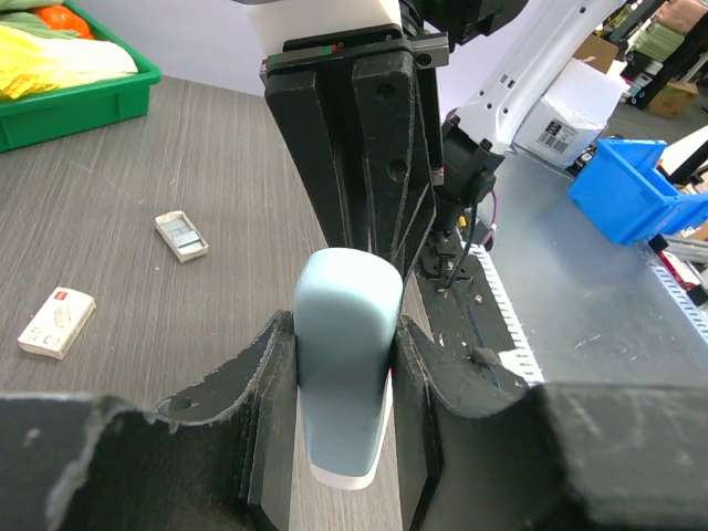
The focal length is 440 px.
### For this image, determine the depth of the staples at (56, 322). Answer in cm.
34.3 cm.

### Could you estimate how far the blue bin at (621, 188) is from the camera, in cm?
70.6 cm.

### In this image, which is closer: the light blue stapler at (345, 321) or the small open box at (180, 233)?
The light blue stapler.

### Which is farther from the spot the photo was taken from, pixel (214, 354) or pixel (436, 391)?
Pixel (214, 354).

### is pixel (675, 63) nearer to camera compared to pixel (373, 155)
No.

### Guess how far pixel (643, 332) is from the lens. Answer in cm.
60.6 cm.

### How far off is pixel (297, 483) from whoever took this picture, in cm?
33.9 cm.

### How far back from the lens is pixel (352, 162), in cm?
20.0 cm.

